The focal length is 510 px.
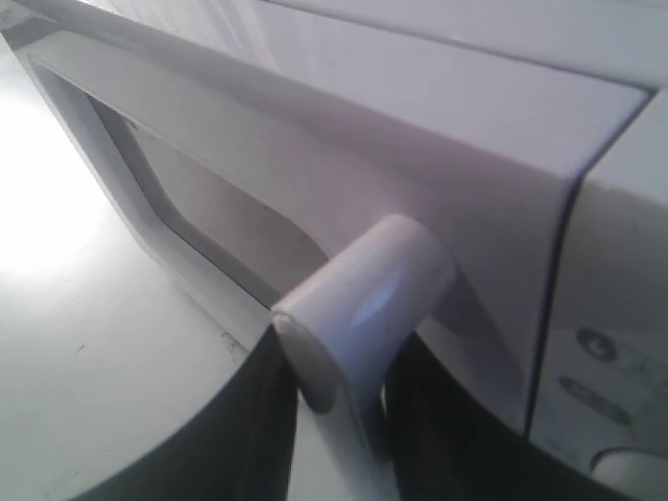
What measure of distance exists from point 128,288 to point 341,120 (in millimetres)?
335

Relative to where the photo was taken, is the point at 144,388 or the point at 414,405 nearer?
the point at 414,405

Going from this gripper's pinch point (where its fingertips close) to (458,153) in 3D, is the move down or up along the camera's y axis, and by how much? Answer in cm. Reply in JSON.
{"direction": "up", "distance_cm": 4.8}

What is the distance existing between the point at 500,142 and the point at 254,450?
2.43 inches

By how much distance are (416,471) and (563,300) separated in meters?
0.04

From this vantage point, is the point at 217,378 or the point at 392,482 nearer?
the point at 392,482

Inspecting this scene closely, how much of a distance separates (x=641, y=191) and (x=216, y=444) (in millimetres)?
69

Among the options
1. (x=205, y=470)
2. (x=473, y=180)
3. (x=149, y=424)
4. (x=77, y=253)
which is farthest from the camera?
(x=77, y=253)

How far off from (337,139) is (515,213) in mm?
44

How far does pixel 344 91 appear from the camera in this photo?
0.357 ft

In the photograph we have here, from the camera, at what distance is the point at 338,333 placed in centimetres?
9.2

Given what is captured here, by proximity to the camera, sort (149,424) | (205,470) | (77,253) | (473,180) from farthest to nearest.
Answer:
(77,253) > (149,424) > (473,180) > (205,470)

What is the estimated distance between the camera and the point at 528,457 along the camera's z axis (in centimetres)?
6.7

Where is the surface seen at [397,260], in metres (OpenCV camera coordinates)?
(0.013, 0.006, 0.103)

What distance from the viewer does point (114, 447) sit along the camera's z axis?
30.9cm

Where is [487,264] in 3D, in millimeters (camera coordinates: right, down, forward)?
(30, 6, 101)

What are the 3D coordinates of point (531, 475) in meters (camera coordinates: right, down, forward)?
(0.024, 0.029, 0.063)

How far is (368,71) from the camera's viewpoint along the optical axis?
0.11 metres

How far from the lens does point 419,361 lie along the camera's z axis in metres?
0.10

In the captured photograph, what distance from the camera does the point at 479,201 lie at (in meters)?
0.09

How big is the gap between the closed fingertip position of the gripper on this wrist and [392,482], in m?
0.03

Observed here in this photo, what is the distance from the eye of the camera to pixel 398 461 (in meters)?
0.11

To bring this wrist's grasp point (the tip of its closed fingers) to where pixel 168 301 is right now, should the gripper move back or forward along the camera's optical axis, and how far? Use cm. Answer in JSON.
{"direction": "forward", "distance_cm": 26.1}

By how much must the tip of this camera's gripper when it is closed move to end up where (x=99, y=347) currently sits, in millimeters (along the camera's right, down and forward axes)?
(-165, 47, 243)

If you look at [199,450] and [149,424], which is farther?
[149,424]

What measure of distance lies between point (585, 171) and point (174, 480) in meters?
0.07

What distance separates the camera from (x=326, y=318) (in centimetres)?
9.3
